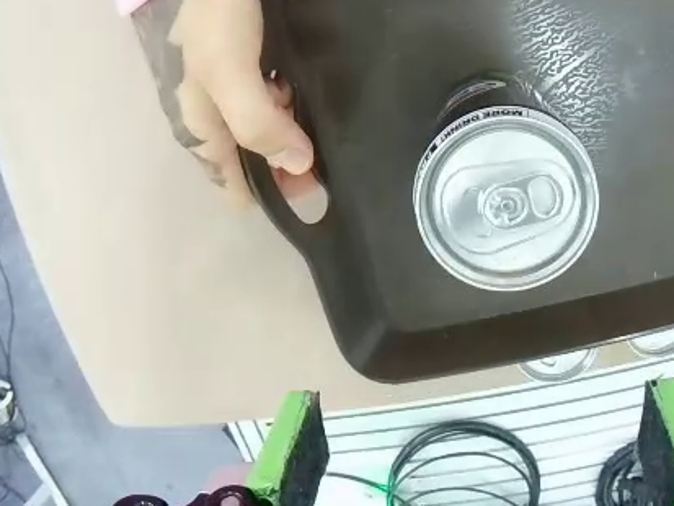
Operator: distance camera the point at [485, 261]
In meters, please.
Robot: Approximately 0.162 m
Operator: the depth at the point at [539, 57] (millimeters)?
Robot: Approximately 288 mm
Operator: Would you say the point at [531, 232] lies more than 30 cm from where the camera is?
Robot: No
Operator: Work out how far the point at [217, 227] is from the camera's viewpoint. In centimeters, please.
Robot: Approximately 54.2 cm
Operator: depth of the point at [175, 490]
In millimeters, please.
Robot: Approximately 2045 mm
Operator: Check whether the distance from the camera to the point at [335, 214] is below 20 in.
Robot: Yes
